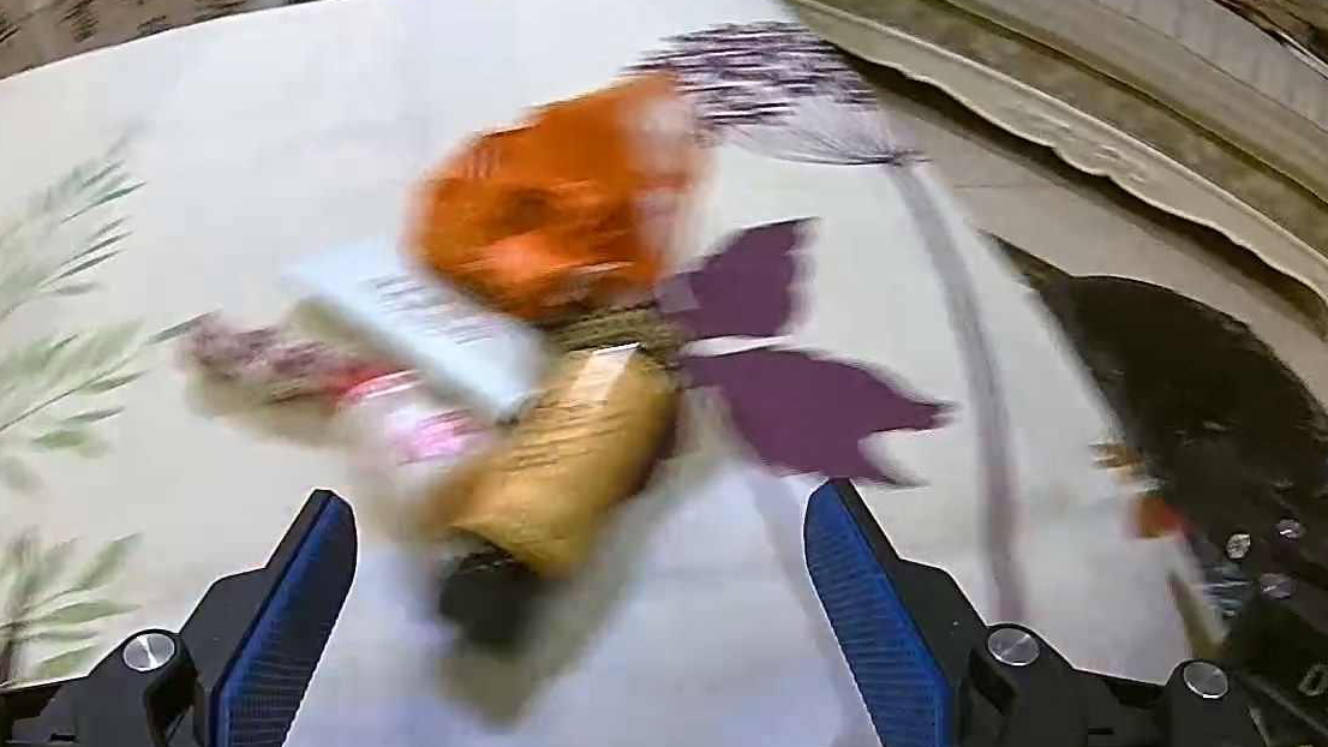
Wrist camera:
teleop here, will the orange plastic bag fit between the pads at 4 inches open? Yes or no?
yes

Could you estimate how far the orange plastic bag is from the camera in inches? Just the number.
6.8

